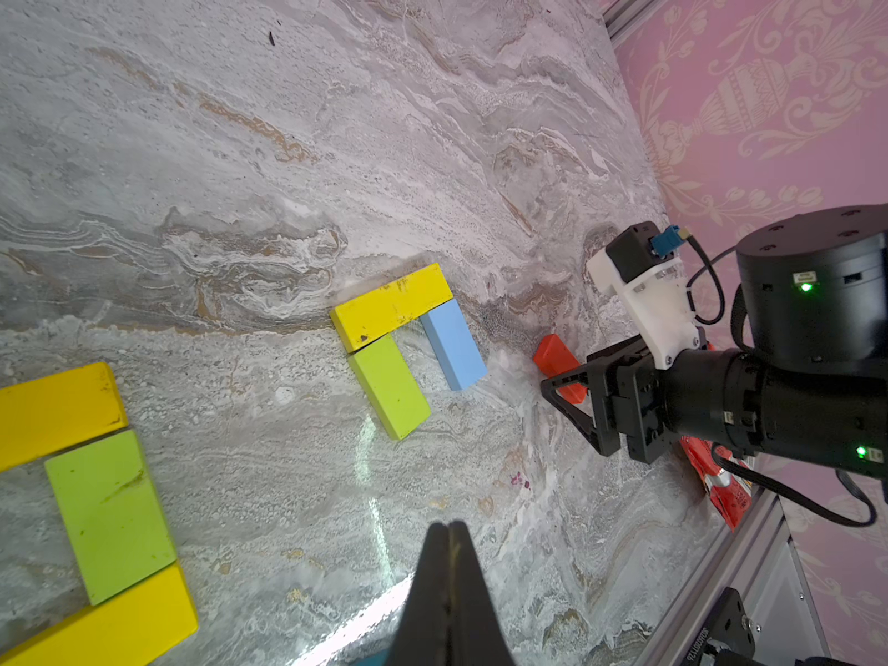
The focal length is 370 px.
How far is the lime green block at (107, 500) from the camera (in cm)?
15.1
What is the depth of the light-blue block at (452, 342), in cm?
26.1
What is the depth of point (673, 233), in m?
0.247
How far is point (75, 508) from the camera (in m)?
0.156
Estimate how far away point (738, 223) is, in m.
0.547
